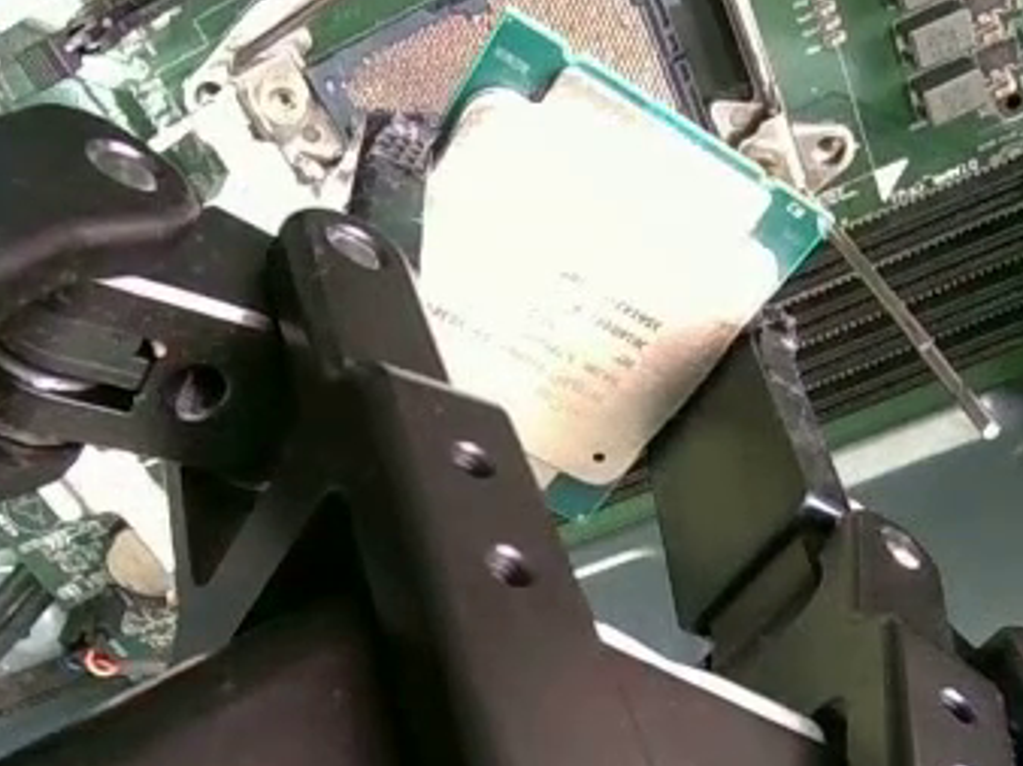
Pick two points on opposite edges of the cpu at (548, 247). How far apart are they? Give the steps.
Actual span: about 4.4 cm
Endpoints: (433, 172), (719, 360)
Span in the image = sqrt((719 - 433)^2 + (360 - 172)^2) = 342 px
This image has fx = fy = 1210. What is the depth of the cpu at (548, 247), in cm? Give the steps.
Depth = focal length * actual span / span in the image = 1210 * 4.4 / 342 = 15.6 cm
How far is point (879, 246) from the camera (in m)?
0.223
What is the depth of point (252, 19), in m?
0.199
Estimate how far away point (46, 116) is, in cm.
10.4
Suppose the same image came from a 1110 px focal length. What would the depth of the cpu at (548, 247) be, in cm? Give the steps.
Depth = focal length * actual span / span in the image = 1110 * 4.4 / 342 = 14.3 cm
